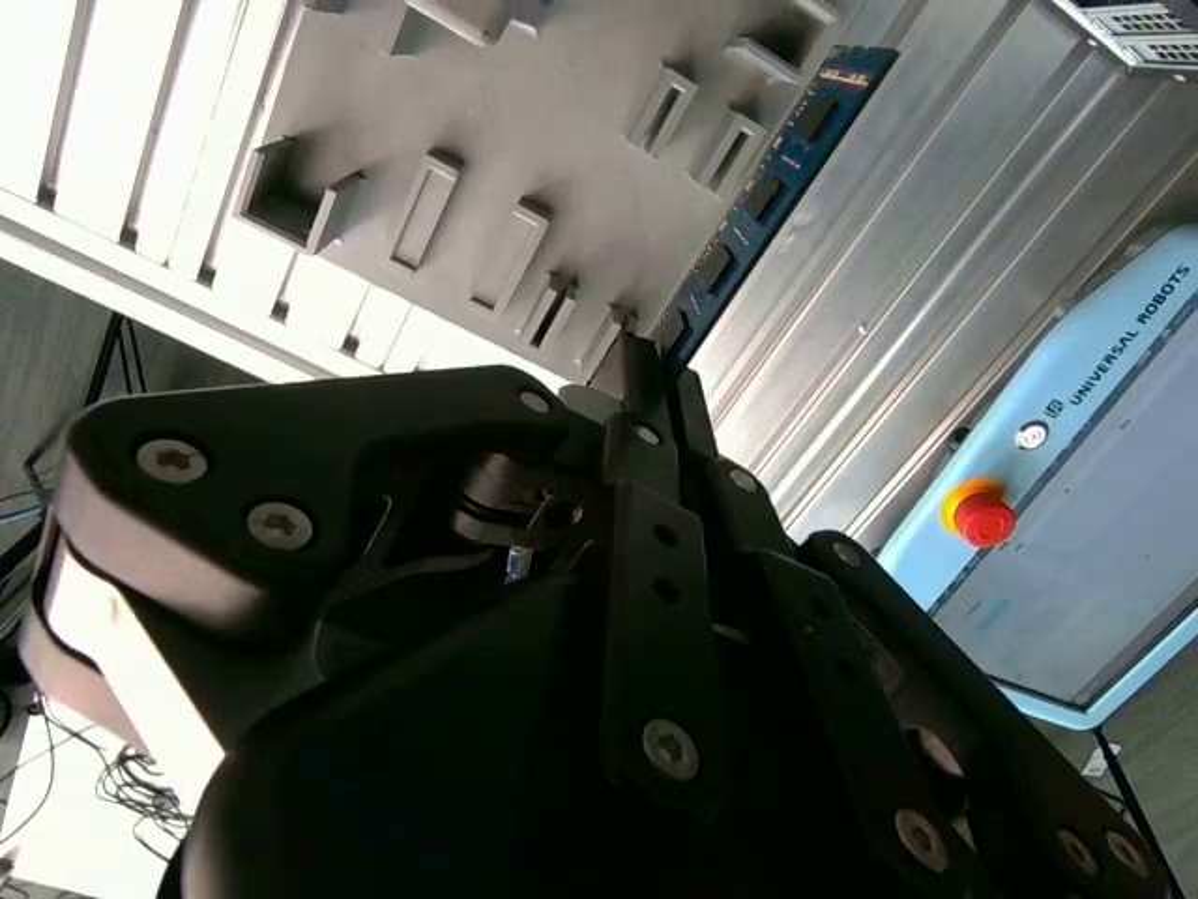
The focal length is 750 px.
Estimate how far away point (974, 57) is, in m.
0.337
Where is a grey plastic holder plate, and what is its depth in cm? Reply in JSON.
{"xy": [510, 169], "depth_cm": 35.1}
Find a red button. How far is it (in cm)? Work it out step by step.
Position in the image: (983, 519)
Edges: (964, 500), (1004, 540)
Apparent span = sqrt((1004 - 964)^2 + (540 - 500)^2) = 57 px
Actual span ≈ 3.0 cm
Depth = focal length * actual span / apparent span = 750 * 3.0 / 57 = 39.5 cm
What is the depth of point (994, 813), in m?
0.090
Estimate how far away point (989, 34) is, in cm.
33.3
